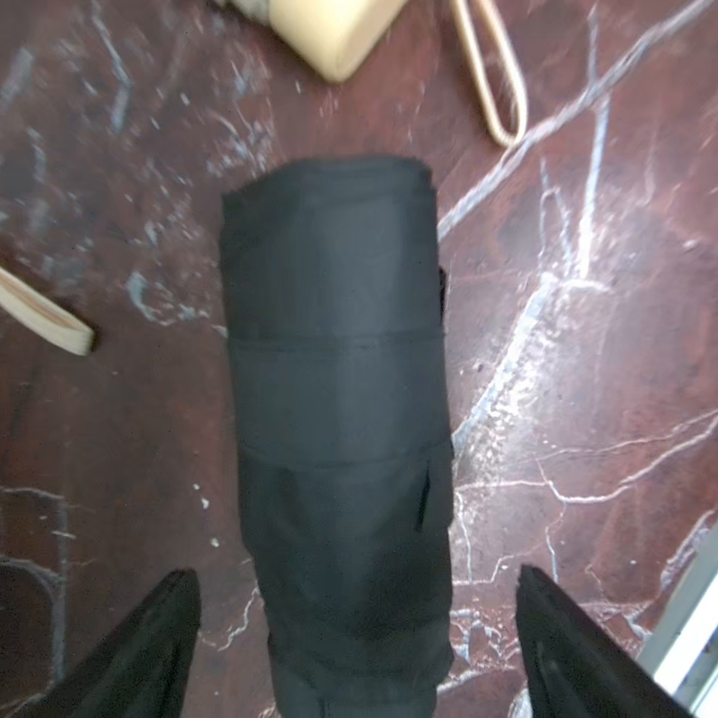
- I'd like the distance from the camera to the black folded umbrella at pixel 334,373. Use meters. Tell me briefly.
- I'd estimate 0.094 m.
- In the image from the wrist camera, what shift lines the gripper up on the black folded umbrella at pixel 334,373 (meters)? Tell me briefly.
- Shift 0.005 m left and 0.042 m up.
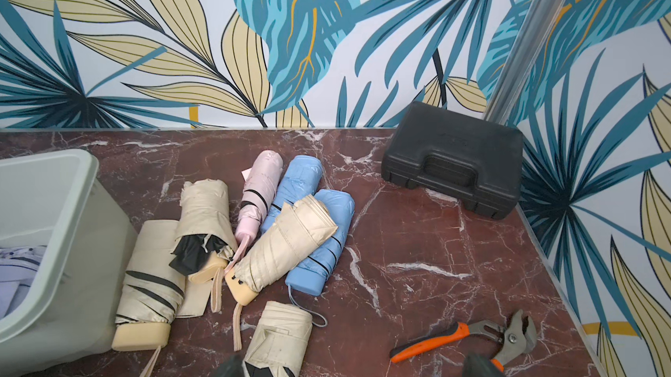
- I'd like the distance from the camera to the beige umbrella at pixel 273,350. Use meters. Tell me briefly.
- I'd estimate 0.306 m.
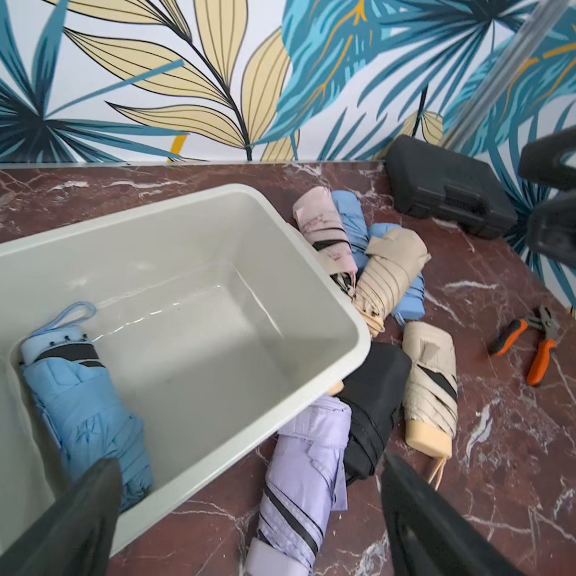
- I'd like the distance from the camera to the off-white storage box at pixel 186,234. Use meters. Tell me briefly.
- I'd estimate 0.340 m.
